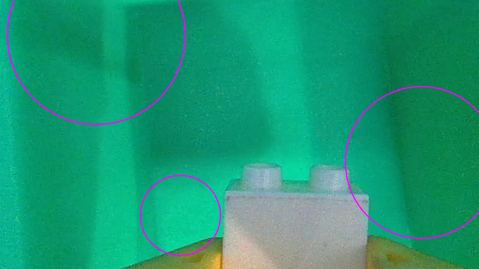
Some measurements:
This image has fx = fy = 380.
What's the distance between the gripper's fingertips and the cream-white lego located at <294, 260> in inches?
0.5 inches
